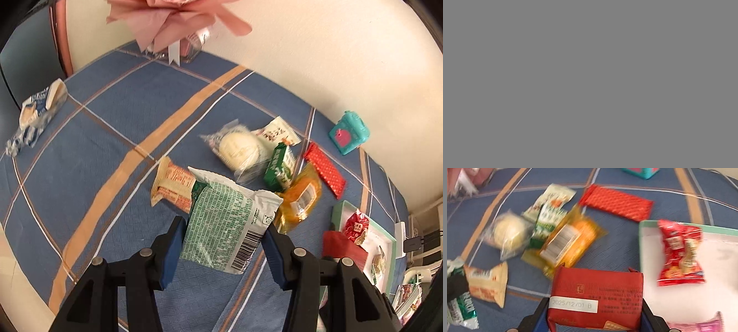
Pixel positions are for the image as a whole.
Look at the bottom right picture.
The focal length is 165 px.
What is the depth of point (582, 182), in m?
0.322
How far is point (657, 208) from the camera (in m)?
0.260
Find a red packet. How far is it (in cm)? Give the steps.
Position in the image: (596, 301)
Endpoints: (593, 328), (597, 270)
Size in the image = sqrt((597 - 593)^2 + (328 - 270)^2) = 58 px
Real size ≈ 3.8 cm
Depth = focal length * real size / size in the image = 165 * 3.8 / 58 = 10.8 cm
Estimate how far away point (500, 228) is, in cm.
22.8
